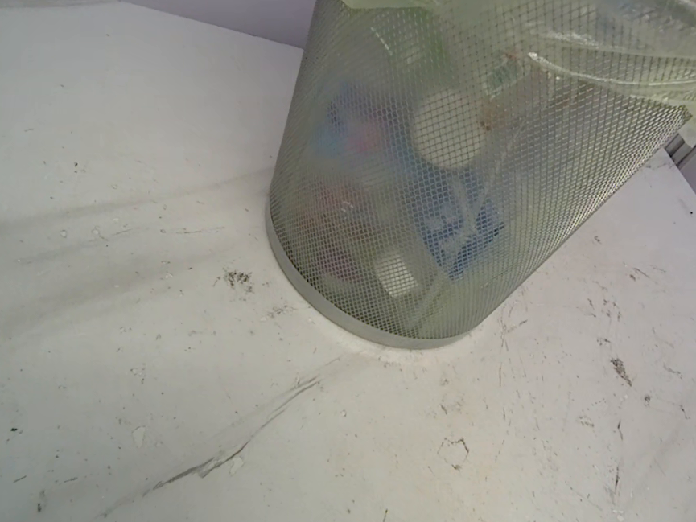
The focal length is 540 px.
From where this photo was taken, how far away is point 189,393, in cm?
34.4 cm
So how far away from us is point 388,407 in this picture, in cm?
38.2 cm
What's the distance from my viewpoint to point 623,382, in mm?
479 mm
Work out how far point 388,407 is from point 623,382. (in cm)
24.7 cm
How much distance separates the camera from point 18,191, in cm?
39.0 cm
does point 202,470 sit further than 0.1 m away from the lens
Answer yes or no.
yes
